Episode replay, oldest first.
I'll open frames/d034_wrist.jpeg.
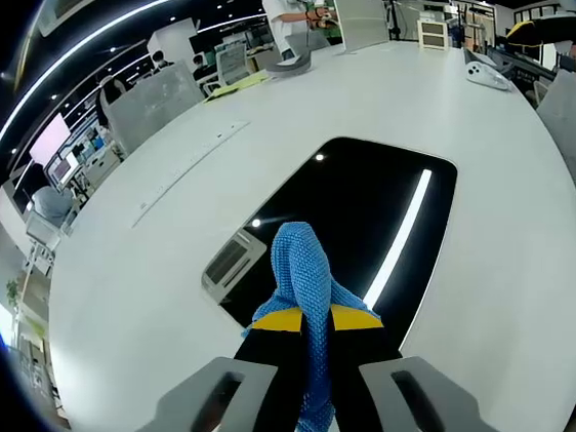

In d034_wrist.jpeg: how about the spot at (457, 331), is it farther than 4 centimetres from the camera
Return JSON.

{"result": true}

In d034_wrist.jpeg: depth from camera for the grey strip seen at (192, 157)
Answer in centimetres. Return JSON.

{"result_cm": 37}

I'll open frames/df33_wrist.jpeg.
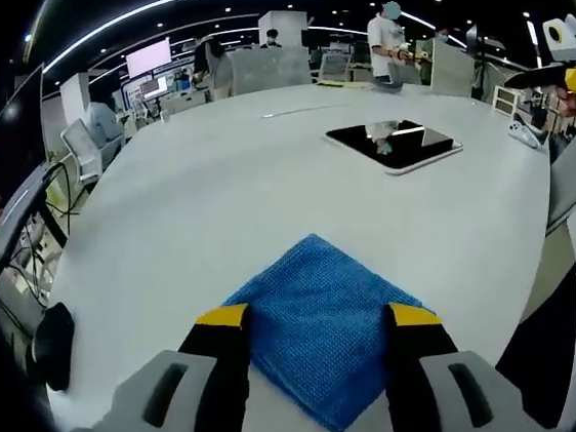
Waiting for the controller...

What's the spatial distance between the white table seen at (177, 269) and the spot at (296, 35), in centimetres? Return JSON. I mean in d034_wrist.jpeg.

{"result_cm": 163}

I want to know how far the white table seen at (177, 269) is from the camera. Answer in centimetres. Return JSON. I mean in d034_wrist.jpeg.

{"result_cm": 20}

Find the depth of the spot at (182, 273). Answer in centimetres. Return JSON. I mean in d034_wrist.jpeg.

{"result_cm": 19}

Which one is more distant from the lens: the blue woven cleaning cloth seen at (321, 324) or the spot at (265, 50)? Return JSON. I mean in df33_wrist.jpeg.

{"result": "spot at (265, 50)"}

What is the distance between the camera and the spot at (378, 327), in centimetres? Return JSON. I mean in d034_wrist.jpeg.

{"result_cm": 8}

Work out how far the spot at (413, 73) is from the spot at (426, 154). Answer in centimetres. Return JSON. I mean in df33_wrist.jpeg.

{"result_cm": 179}

